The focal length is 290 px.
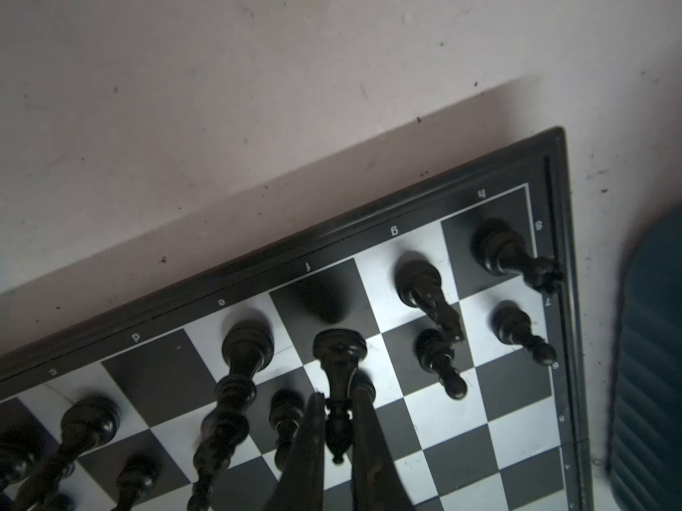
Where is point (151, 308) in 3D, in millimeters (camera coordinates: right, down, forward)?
(-70, 18, 107)

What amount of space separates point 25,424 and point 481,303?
19.5cm

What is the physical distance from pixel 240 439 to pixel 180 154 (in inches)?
3.81

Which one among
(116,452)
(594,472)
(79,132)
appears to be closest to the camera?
(79,132)

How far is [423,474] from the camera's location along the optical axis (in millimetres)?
156

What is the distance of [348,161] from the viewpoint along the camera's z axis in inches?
4.69

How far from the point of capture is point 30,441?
12.2cm

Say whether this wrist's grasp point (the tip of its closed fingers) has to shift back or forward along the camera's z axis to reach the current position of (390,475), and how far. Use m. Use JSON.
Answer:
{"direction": "back", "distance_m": 0.031}

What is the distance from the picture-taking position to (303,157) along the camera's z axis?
0.383 feet

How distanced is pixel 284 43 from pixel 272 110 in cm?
2.2

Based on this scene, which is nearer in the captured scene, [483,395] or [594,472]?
[483,395]

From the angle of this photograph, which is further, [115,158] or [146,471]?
[146,471]

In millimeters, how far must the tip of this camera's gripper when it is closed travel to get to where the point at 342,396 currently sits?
5

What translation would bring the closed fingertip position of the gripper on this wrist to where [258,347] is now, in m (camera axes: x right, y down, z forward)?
(-0.030, -0.016, 0.012)

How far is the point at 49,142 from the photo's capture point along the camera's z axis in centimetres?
10.5

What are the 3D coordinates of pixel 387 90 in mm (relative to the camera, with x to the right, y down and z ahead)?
(18, -61, 112)

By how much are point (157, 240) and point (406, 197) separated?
0.104 m

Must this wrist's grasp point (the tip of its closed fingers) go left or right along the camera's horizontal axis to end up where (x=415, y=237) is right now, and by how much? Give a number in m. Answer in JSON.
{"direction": "right", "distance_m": 0.030}

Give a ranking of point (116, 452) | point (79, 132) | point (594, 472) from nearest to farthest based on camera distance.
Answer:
1. point (79, 132)
2. point (116, 452)
3. point (594, 472)

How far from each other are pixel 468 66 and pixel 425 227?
2.49 inches

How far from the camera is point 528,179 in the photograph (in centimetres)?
10.9

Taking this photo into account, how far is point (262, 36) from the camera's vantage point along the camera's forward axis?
102 mm

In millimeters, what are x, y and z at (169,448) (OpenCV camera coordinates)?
(-77, 81, 131)

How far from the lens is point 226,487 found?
0.467 feet

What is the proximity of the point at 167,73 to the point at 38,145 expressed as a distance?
0.055m

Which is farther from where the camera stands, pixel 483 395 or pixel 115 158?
pixel 483 395

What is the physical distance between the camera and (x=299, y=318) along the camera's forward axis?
0.384 ft
